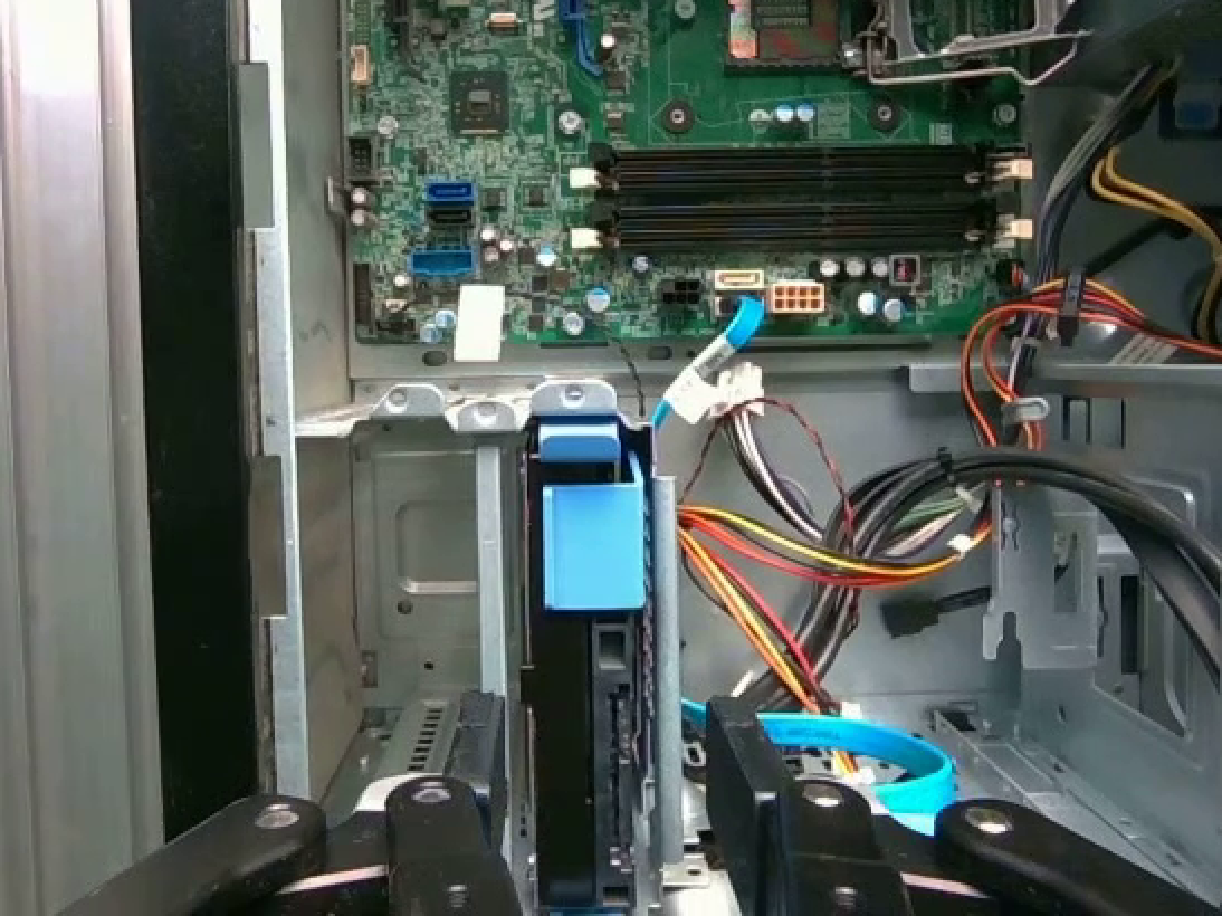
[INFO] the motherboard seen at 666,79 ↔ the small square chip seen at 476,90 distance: 6.8 cm
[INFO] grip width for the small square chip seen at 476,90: 2.1 cm
